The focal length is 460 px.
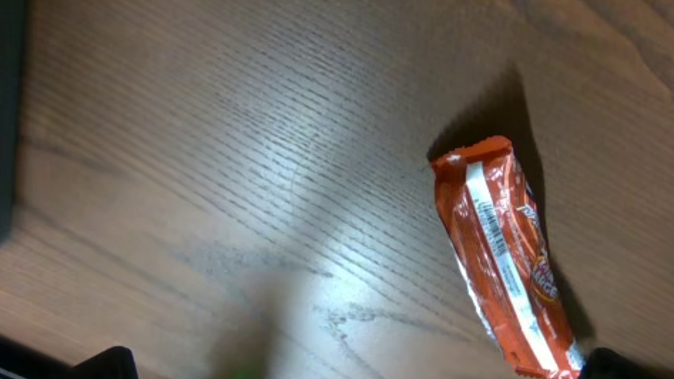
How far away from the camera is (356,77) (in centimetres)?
24.5

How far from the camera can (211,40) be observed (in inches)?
9.86

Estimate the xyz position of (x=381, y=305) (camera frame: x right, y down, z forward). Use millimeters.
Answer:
(30, 78, 305)

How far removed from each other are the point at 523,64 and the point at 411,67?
5.5cm

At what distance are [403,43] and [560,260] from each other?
15.6 cm

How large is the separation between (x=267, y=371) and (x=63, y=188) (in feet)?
0.631

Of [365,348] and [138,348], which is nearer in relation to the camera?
[365,348]

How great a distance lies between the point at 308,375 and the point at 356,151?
0.185m

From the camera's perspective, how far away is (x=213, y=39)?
0.250m

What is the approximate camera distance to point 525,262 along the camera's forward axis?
24.1 centimetres

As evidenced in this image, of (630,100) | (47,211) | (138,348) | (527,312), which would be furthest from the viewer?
(138,348)

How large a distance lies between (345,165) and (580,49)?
0.133m

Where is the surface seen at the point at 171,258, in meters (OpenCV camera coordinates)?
(-0.113, 0.047, 0.319)

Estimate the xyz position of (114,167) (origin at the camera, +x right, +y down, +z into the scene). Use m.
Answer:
(-0.139, -0.014, 0.295)

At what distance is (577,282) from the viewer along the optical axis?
273 mm

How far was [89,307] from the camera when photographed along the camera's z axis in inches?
13.87

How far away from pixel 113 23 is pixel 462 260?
22.7 cm

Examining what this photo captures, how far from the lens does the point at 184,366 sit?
36.4 centimetres

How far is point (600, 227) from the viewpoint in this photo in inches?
10.06

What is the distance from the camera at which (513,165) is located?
0.221 metres

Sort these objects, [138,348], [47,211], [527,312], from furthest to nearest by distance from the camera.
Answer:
[138,348] → [47,211] → [527,312]

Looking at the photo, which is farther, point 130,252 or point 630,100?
point 130,252

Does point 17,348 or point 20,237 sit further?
point 17,348
